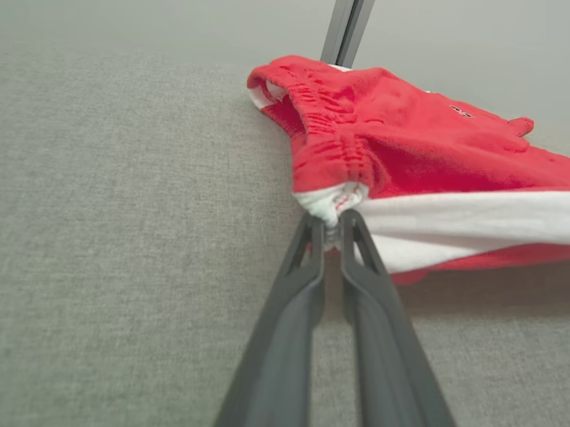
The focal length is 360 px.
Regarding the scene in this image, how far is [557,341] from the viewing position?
0.530 feet

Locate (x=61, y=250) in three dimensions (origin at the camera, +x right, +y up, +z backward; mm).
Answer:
(-88, -14, -154)

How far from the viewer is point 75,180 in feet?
0.592

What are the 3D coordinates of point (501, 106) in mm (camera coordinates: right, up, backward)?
(472, 234, -702)

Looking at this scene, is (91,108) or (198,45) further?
(198,45)

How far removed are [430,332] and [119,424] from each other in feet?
0.399

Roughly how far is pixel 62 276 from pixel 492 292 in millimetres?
196

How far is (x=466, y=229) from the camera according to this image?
119 millimetres

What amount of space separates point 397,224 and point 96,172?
14.8cm

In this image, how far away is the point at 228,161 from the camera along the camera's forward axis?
0.208m

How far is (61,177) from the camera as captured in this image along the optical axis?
7.10 inches

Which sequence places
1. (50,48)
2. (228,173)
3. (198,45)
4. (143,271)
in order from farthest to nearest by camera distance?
1. (198,45)
2. (50,48)
3. (228,173)
4. (143,271)

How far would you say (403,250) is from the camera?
0.124 m

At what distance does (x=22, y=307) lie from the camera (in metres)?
0.137

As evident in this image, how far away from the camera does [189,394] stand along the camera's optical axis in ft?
0.411

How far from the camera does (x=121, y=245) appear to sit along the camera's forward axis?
15.9cm

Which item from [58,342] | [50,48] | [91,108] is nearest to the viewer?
[58,342]

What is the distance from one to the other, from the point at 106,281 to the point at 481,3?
0.701 m

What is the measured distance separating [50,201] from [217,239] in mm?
74

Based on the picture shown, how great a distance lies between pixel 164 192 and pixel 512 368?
184 mm

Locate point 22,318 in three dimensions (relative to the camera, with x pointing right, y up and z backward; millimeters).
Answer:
(-89, -36, -134)

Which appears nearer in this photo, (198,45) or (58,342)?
(58,342)

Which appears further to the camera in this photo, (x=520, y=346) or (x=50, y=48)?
(x=50, y=48)
